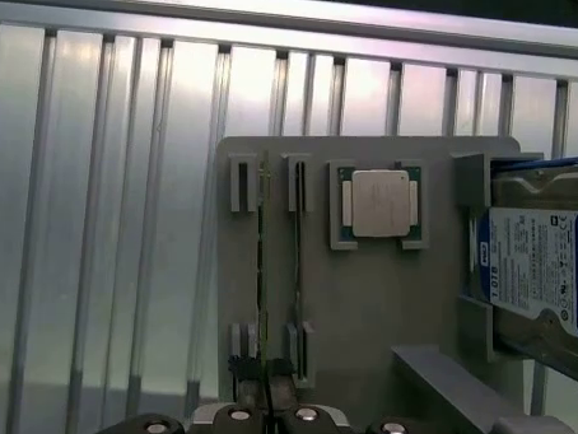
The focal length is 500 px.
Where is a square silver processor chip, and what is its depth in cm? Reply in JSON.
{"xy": [381, 192], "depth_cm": 32.3}
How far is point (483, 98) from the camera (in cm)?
34.7
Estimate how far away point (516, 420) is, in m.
0.209
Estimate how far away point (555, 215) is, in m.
0.246
